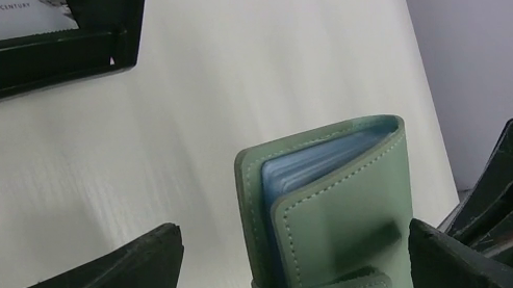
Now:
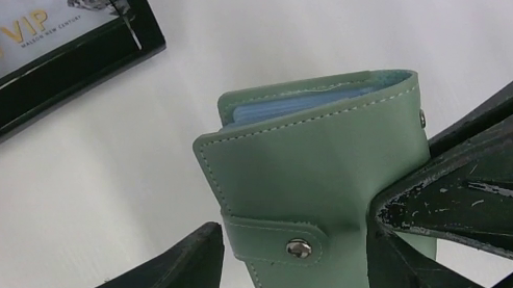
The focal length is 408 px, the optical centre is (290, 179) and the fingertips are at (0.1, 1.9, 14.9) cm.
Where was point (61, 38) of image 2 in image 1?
[2, 22]
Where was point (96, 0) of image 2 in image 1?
out of view
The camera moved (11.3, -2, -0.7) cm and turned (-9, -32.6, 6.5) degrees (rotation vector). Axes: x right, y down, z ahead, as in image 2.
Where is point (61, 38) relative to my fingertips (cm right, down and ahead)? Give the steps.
Same point in image 1: (2, 22)
Lens distortion: small
With the camera's turn undone = (2, 22) rotated by (9, 32.6, -6.5) degrees = (248, 0)
Disparity in x = 248 - 61 = 187 px
Pixels from centre = 248 - 290 = -42 px
Depth = (focal length * move right - pixels from centre * move ahead) / disparity = (408 * 11.3 - (-42) * (-0.7)) / 187 = (4610.4 - 29.4) / 187 = 4581 / 187 = 24.5 cm
Right of the camera ≈ -13.9 cm
Down from the camera ≈ -8.6 cm
Offset = (right, down, depth) - fingertips = (-13.9, -8.6, 24.5) - (0.1, 1.9, 14.9) = (-14.0, -10.5, 9.6) cm
Between the fingers? no
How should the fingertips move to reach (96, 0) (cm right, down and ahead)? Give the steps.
Same point in image 1: out of view, so can't triangulate
Depth ≈ 25.3 cm
Right of the camera ≈ -12.2 cm
Down from the camera ≈ -11.3 cm
Offset = (right, down, depth) - fingertips = (-12.2, -11.3, 25.3) - (0.1, 1.9, 14.9) = (-12.3, -13.2, 10.4) cm
Between the fingers? no
